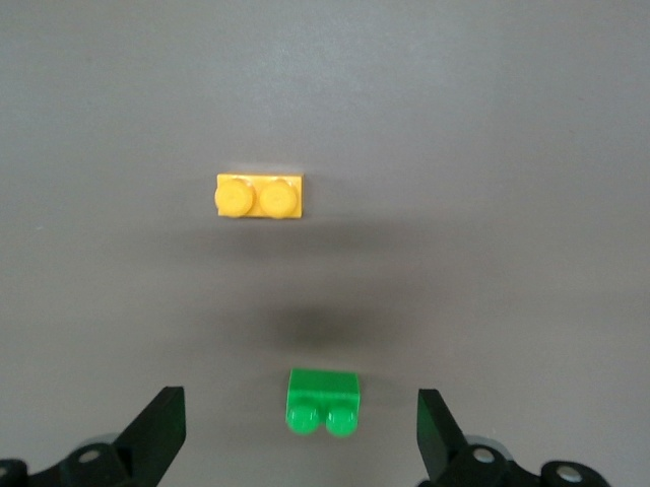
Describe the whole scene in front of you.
I'm looking at a smooth grey surface with soft shadows across it. A yellow toy brick with two round studs lies farther up, and a green toy brick lies near the bottom. The black fingers of my gripper reach in from the lower left and lower right.
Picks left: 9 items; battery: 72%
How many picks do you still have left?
9 items
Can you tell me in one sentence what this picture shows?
Two toy building bricks, one yellow and one green, lie on a plain grey surface, with your black gripper fingers visible at the bottom corners.
Camera-to-green brick at (322, 402) range, in cm? Number only.
33.4
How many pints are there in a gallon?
There are 8 pints in a gallon.
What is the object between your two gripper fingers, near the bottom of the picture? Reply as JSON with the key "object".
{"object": "green toy brick"}
